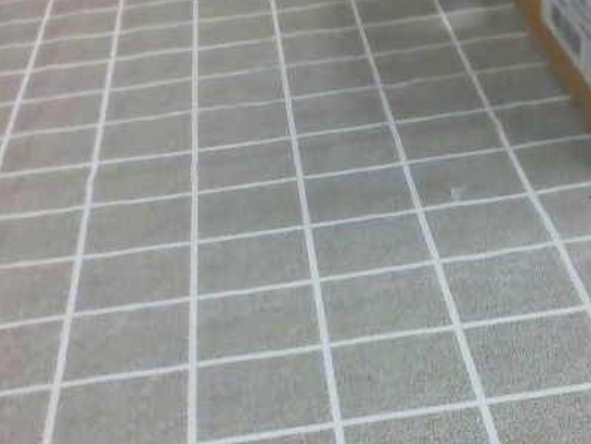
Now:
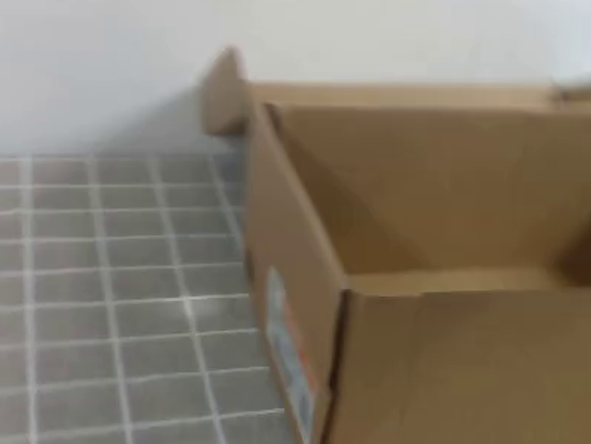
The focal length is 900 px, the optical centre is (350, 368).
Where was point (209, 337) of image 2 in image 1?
[472, 44]
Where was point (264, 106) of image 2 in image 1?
out of view
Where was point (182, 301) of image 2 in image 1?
[439, 17]
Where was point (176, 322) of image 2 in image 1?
[434, 35]
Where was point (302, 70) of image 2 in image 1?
out of view
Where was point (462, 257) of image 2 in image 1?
out of view
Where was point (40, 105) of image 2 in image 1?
out of view
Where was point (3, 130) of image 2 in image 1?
out of view
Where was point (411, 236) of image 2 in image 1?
out of view
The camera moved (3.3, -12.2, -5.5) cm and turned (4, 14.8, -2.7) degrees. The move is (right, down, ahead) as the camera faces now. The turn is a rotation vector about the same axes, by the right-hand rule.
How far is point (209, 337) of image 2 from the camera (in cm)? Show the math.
In image 1: (472, 44)
Lens distortion: small
Without the rotation = (472, 44) rotated by (-4, -14.8, 2.7) degrees = (251, 115)
Disparity in y = 115 - 337 = -222 px
Pixels from centre = 115 - 368 = -253 px
Depth = (focal length · move down - pixels from centre · move ahead) / disparity = (900 · (-12.2) - (-253) · (-5.5)) / (-222) = (-10980 - 1391.5) / (-222) = -12371.5 / (-222) = 55.7 cm
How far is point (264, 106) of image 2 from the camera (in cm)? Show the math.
In image 1: out of view, so can't triangulate
Estimated depth ≈ 54.3 cm
